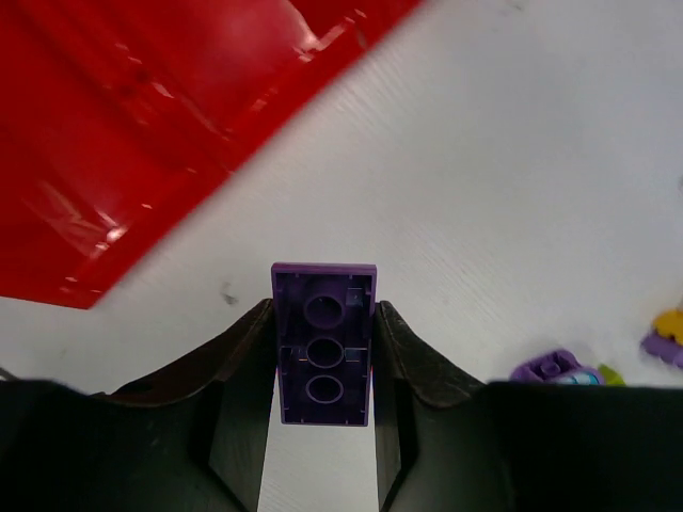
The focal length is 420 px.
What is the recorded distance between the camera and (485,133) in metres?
0.29

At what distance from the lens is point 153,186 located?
10.28 inches

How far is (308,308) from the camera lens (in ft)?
0.43

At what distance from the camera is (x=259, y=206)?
27.7 centimetres

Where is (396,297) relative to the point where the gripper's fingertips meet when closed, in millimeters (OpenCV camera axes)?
(49, 8, 158)

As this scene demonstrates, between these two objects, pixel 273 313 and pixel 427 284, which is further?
pixel 427 284

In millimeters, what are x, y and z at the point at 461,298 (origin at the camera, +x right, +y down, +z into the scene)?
(94, 27, 316)

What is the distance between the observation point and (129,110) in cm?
18.6

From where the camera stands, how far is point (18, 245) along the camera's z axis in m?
0.22

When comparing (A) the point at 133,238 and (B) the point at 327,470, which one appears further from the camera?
(B) the point at 327,470

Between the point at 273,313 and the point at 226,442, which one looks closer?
the point at 226,442

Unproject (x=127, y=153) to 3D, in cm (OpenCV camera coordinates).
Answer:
(-12.9, -6.8, 25.5)

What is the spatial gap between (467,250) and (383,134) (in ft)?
0.34

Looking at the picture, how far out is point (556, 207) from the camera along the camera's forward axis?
0.31 m

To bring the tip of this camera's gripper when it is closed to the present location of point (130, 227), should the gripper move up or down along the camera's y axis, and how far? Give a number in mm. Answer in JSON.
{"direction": "up", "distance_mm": 36}

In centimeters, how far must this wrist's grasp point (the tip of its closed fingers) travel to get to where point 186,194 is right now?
12.8

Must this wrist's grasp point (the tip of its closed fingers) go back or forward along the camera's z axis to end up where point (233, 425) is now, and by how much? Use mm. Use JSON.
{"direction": "back", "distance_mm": 65}

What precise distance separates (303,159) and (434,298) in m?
0.14

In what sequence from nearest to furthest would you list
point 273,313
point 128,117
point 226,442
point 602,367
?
1. point 226,442
2. point 273,313
3. point 128,117
4. point 602,367

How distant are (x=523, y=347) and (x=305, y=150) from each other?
0.23m

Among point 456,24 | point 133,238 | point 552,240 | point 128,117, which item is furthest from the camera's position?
point 552,240

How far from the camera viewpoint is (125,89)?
0.18m

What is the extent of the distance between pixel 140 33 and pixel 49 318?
7.47 inches

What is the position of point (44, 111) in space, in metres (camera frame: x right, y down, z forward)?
(-0.173, -0.089, 0.243)

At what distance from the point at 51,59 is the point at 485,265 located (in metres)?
0.31

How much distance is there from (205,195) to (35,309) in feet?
0.47

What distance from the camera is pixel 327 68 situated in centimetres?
23.2
